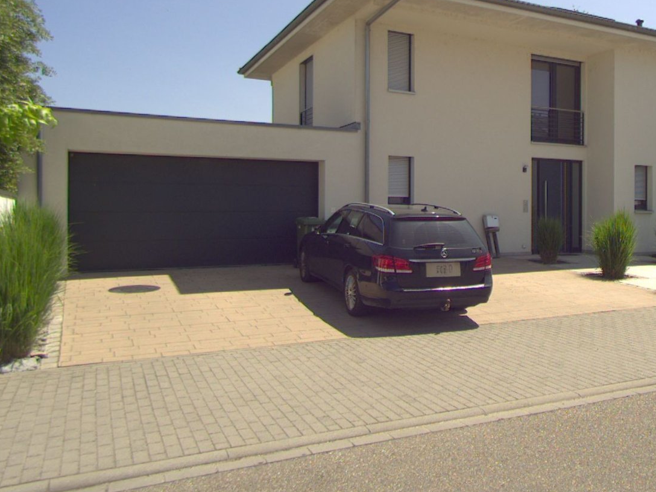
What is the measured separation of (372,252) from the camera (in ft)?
25.0

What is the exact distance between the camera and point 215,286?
10444 mm

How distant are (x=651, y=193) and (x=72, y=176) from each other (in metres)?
14.4

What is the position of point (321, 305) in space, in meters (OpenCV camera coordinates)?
(-0.08, 0.85, 9.05)

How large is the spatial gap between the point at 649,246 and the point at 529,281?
7072mm

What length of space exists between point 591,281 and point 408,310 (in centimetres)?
464

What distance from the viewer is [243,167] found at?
13.1 metres

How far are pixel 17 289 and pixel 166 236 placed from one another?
20.8 ft

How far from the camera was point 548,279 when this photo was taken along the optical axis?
1120 cm

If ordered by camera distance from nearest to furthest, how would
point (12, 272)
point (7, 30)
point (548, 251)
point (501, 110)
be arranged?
point (12, 272)
point (7, 30)
point (548, 251)
point (501, 110)

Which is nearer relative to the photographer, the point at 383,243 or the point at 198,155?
the point at 383,243

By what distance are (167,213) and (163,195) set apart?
1.21ft

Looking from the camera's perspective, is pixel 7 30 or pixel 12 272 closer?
pixel 12 272

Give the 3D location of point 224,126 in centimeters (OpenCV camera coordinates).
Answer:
(-209, -237, 1246)

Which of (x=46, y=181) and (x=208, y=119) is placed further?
(x=208, y=119)

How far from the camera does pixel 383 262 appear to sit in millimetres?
7589

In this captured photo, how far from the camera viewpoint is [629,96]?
15.2m

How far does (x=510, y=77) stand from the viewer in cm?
1494

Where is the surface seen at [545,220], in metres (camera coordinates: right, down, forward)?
(5.21, -0.57, 13.71)

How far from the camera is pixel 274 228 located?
527 inches

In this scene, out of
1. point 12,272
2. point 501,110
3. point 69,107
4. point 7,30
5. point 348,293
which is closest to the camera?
point 12,272

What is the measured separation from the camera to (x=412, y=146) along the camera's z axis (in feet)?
46.0

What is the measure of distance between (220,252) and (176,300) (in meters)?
3.69
